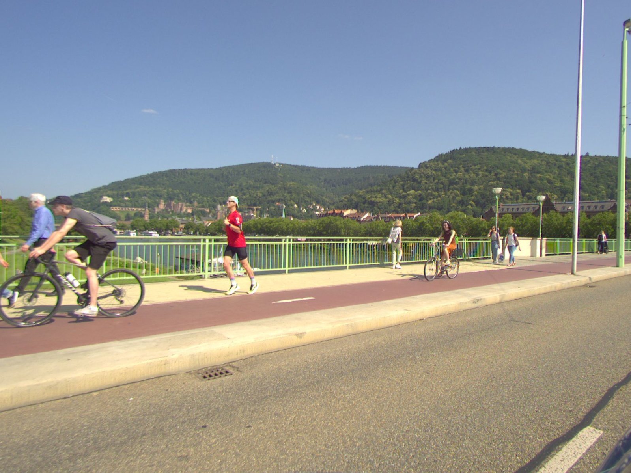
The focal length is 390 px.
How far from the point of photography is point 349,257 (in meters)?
13.1

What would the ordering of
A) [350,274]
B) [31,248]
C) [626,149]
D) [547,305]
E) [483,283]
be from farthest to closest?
[626,149] → [350,274] → [483,283] → [547,305] → [31,248]

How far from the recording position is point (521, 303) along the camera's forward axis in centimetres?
858

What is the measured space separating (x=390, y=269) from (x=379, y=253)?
35.6 inches

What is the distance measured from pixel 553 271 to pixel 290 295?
10943 mm

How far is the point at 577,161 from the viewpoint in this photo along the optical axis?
1351 cm

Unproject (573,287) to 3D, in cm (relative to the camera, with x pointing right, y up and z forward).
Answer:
(762, -146, 1131)

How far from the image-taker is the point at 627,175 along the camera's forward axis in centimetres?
1715

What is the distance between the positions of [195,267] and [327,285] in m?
3.34

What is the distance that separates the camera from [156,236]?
30.4 feet

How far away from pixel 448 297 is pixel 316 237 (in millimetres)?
5097

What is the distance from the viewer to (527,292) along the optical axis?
9.75 m

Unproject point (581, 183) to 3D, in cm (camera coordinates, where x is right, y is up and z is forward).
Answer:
(940, 179, 1350)

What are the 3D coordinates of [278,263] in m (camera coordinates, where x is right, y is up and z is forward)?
(-1.05, -0.74, 11.14)

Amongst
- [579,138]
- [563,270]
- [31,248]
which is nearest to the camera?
[31,248]

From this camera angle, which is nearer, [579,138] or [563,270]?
[579,138]

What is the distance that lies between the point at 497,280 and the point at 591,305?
2.78 metres

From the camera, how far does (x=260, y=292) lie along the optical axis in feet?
26.5

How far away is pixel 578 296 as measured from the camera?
32.4 feet

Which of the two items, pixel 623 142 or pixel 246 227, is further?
pixel 623 142

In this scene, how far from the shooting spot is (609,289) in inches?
436

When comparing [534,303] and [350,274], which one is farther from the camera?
[350,274]

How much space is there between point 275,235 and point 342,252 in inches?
106
